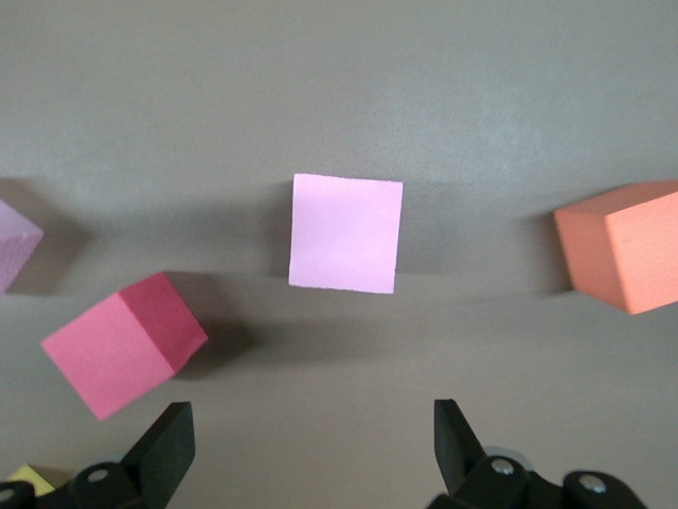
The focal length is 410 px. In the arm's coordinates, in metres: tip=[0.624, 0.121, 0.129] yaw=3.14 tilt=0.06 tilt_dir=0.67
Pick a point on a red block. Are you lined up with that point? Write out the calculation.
Red block: at (122, 343)
Spot straight below the gripper: (332, 311)
Gap right in the image ~ -0.121 m
Gap up in the image ~ -0.001 m
Image right, in the arm's axes = (cos(yaw), sin(yaw)) = (cos(3.14), sin(3.14)) = (-1.000, 0.002)
Image up, in the arm's axes = (-sin(yaw), cos(yaw)) = (-0.002, -1.000)
Move = gap right * image right + gap up * image up = -0.121 * (-1.000, 0.002) + (-0.001) * (-0.002, -1.000) = (0.121, 0.001) m
New position = tip + move = (0.624, 0.121) + (0.121, 0.001) = (0.745, 0.122) m
Length of the move = sqrt(0.121**2 + 0.001**2) = 0.121 m
Lined up (within 0.02 m)? 0.121 >= 0.02, so no
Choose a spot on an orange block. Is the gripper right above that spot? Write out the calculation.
Orange block: at (620, 245)
Spot straight below the gripper: (332, 311)
Gap right in the image ~ 0.162 m
Gap up in the image ~ 0.054 m
Image right, in the arm's axes = (cos(yaw), sin(yaw)) = (cos(3.14), sin(3.14)) = (-1.000, 0.002)
Image up, in the arm's axes = (-sin(yaw), cos(yaw)) = (-0.002, -1.000)
Move = gap right * image right + gap up * image up = 0.162 * (-1.000, 0.002) + 0.054 * (-0.002, -1.000) = (-0.162, -0.054) m
New position = tip + move = (0.624, 0.121) + (-0.162, -0.054) = (0.462, 0.067) m
Length of the move = sqrt((-0.162)**2 + (-0.054)**2) = 0.171 m
Lined up (within 0.02 m)? 0.171 >= 0.02, so no
